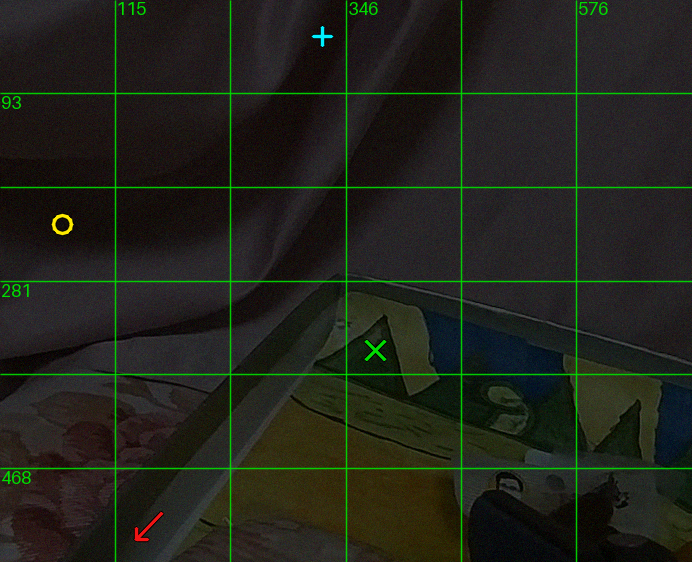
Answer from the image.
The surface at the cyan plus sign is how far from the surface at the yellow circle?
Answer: 157 millimetres
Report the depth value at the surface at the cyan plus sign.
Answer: 343 millimetres
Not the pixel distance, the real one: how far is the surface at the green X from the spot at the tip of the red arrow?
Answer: 182 millimetres
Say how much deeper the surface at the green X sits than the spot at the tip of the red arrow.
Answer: 158 millimetres
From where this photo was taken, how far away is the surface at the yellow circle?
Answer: 343 millimetres
